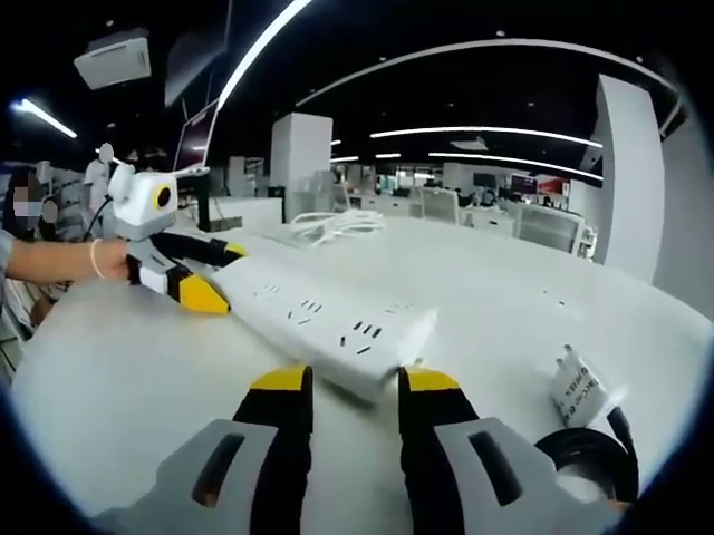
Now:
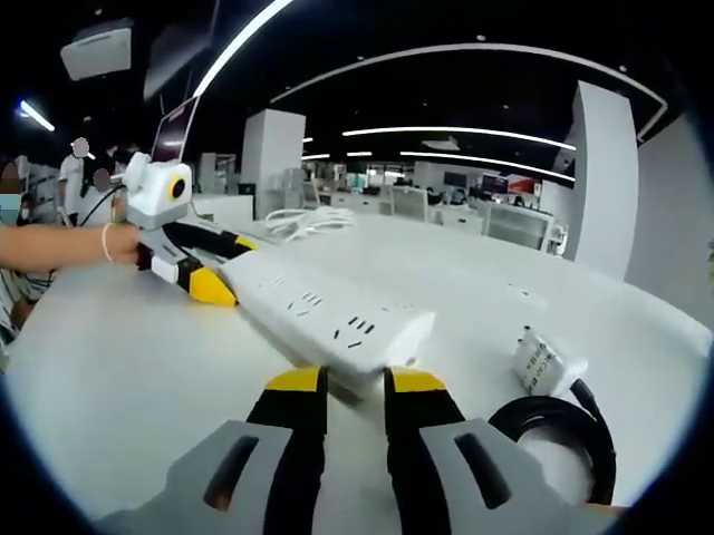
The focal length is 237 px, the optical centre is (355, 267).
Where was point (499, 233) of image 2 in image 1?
[530, 235]
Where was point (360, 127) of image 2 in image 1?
[388, 129]
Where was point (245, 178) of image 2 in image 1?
[274, 181]
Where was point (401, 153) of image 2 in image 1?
[429, 154]
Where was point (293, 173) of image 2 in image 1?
[323, 175]
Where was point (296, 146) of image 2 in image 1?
[324, 149]
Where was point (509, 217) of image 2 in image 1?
[539, 219]
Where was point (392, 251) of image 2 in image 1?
[423, 256]
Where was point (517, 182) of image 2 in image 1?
[546, 182]
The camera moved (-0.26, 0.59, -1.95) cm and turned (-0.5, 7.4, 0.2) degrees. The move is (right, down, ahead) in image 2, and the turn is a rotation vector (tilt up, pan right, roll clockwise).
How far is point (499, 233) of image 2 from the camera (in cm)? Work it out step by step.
Match in image 1: (530, 235)
Lens distortion: too large to triangulate
Depth by eye ≈ 123.2 cm
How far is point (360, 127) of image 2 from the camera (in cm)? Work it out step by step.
Match in image 1: (388, 129)
Lens distortion: too large to triangulate
Depth by eye ≈ 438.4 cm
